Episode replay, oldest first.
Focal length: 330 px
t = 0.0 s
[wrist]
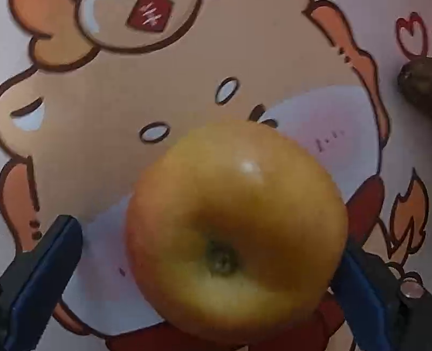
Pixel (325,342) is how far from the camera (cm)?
15.8 cm
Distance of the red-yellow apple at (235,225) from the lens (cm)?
7.8 cm
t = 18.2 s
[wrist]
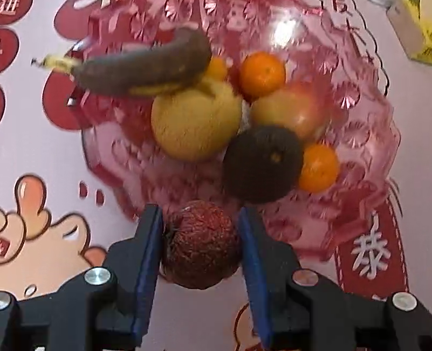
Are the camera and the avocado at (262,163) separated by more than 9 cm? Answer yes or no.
yes
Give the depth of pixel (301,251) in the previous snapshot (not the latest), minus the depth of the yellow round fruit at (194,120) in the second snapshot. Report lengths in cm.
-14.6 cm
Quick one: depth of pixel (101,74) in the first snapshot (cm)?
11.3 cm
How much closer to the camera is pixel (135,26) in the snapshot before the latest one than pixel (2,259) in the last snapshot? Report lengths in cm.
10.1 cm
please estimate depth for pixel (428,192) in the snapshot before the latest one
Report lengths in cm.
16.2 cm
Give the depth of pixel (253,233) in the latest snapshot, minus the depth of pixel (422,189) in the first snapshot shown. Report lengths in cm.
-5.7 cm
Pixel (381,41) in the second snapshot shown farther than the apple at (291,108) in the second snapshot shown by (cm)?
17.5 cm
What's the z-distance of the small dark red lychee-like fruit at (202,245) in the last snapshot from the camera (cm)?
11.0 cm
